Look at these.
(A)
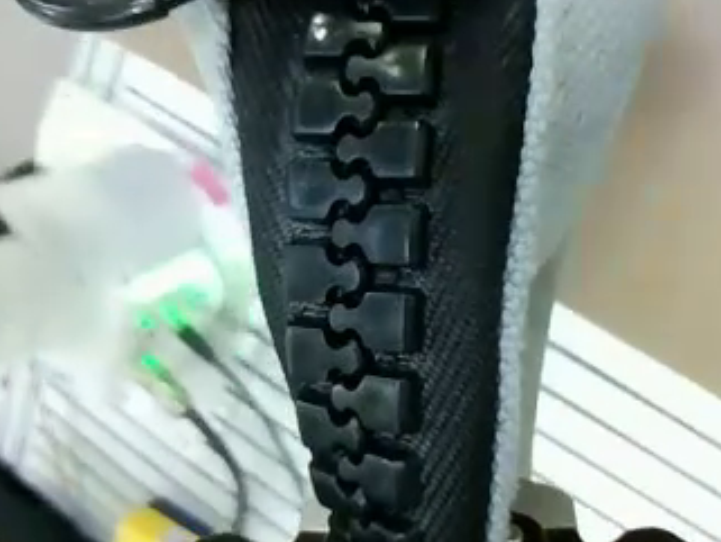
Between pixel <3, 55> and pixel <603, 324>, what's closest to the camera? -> Pixel <603, 324>
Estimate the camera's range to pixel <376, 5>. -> 7.1 cm
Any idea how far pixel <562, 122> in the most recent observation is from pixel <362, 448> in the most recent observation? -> 3.5 cm
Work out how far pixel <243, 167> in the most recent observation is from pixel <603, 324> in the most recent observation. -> 32.2 cm
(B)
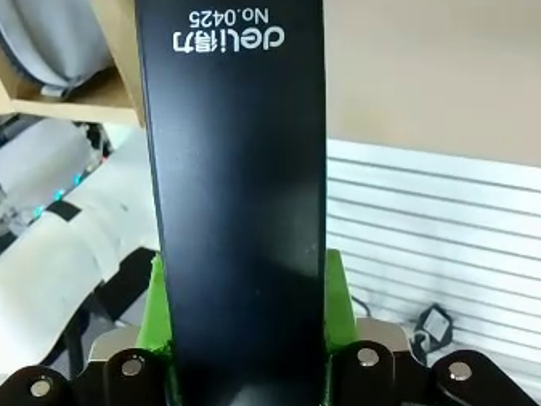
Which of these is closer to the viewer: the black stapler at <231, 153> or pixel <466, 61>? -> The black stapler at <231, 153>
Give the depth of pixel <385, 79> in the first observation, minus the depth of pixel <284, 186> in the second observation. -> -2.2 cm
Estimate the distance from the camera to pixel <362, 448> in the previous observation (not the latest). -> 7.5 cm
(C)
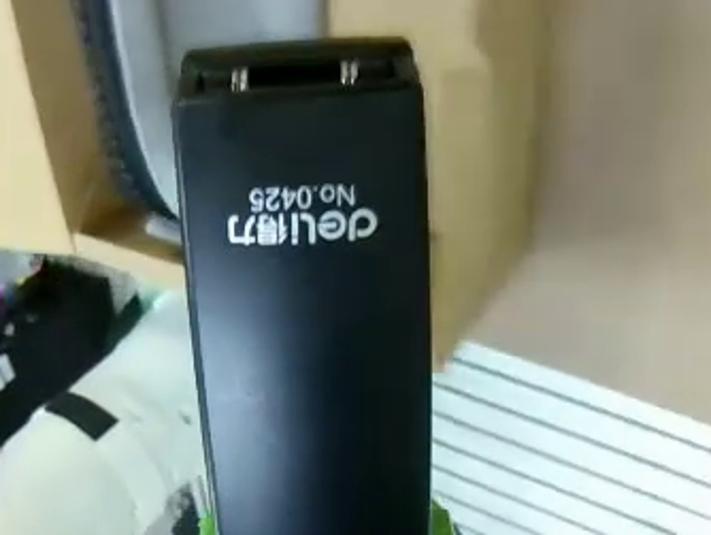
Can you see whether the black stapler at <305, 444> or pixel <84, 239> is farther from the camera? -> Pixel <84, 239>
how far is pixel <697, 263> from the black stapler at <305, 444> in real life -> 23.7 cm
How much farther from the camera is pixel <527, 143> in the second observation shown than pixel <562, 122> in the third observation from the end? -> 27.1 cm
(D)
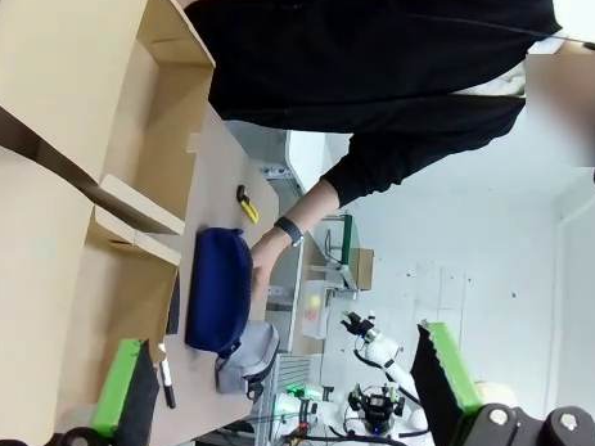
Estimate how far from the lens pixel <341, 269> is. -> 236.9 cm
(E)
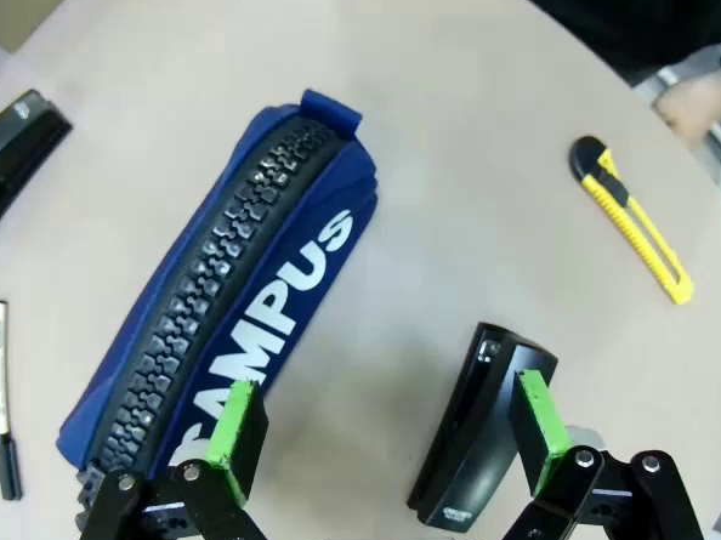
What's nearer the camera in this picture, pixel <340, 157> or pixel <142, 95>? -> Pixel <340, 157>
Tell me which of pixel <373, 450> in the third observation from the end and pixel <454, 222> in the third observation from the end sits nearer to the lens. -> Pixel <373, 450> in the third observation from the end
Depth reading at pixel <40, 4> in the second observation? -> 42.4 cm
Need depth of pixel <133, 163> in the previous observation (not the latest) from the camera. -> 57.1 cm
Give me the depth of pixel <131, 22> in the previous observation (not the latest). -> 39.6 cm
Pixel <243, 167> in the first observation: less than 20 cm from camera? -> Yes
